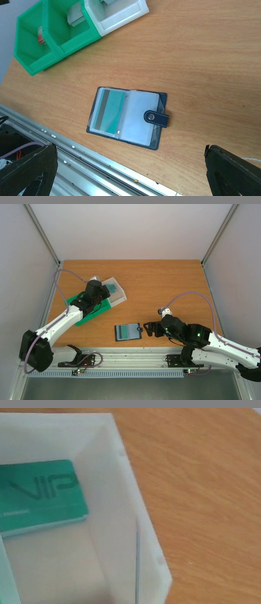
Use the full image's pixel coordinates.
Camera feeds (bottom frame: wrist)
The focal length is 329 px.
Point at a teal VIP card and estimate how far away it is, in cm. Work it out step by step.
Position in the image: (36, 496)
Edge pixels: (29, 463), (42, 528)
Apparent span = sqrt((42 - 29)**2 + (528 - 463)**2) = 66 px
Physical span ~ 5.5 cm
Depth = focal length * physical span / apparent span = 329 * 5.5 / 66 = 27.4 cm
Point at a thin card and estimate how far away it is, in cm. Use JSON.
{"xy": [138, 575], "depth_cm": 26.6}
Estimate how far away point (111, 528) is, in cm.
28.1
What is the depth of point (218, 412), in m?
0.49
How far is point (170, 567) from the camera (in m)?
0.35
